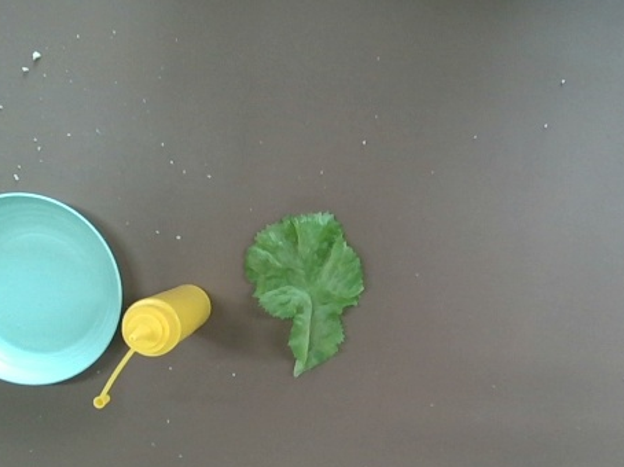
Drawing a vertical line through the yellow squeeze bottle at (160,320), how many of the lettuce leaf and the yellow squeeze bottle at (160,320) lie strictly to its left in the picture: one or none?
None

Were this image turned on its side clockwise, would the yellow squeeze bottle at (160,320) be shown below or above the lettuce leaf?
Above

